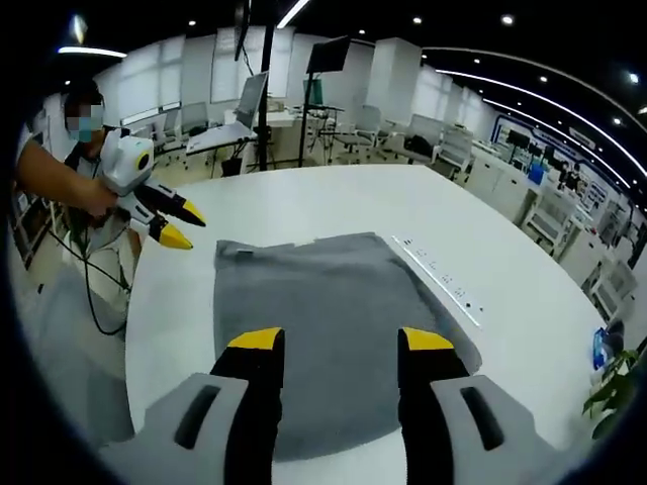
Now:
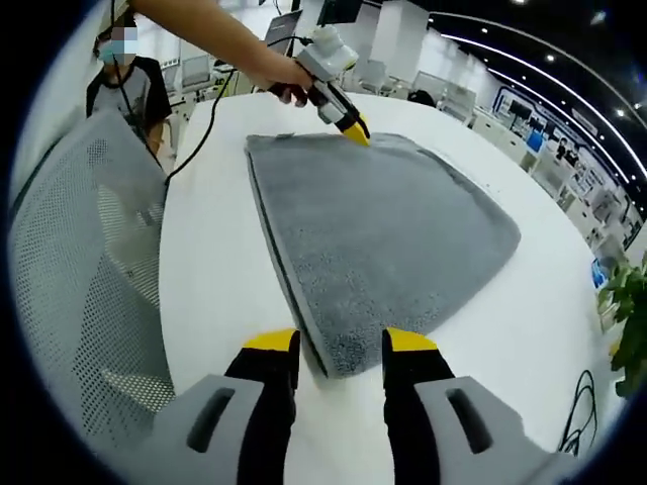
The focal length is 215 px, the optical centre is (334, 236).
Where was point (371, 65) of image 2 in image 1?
[366, 110]
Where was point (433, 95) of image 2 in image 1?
[429, 139]
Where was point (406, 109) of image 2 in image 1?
[389, 178]
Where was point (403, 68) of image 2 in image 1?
[399, 110]
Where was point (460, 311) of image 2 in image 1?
out of view
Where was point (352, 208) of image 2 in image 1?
hidden
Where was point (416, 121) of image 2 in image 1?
[392, 203]
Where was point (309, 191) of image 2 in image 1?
hidden
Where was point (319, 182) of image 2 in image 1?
hidden
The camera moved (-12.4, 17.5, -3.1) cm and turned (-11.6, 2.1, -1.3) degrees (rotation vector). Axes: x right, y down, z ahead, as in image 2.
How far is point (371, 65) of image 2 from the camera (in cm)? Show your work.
In image 1: (366, 110)
Lens distortion: too large to triangulate
Depth: about 257.9 cm
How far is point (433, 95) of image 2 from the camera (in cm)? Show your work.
In image 1: (429, 139)
Lens distortion: too large to triangulate
Depth: about 213.1 cm
